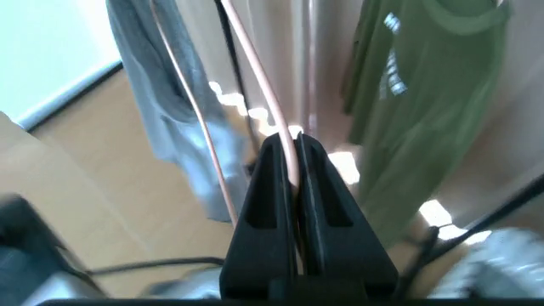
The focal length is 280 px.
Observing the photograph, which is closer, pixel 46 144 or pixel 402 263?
pixel 402 263

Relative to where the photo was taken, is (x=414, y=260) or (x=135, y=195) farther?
(x=135, y=195)

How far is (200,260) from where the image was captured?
3.506ft

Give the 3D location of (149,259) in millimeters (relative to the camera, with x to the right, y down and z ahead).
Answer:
(-492, 430, 1105)

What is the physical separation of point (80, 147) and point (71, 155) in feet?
0.186

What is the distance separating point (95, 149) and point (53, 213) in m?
0.367

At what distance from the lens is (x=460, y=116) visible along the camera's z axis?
248mm

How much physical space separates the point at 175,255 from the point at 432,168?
1044mm

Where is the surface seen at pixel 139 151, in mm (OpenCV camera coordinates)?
(-667, -10, 1395)

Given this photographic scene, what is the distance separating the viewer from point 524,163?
610 millimetres

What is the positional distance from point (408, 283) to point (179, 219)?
0.888 metres

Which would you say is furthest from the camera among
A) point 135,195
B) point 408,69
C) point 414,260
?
point 135,195

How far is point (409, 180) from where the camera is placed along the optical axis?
36.4 cm

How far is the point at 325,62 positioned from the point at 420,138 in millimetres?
481

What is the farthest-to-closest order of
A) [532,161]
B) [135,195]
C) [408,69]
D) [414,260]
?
[135,195] > [414,260] > [532,161] > [408,69]

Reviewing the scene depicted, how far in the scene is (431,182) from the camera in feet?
1.067

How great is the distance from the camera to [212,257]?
106.6cm

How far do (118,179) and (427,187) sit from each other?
1.374 metres

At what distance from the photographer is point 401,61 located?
1.248 feet

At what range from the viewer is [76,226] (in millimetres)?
1235

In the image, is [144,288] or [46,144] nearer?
[144,288]

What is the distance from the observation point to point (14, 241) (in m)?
0.417

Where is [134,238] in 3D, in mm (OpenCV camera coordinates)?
(-581, 363, 1165)
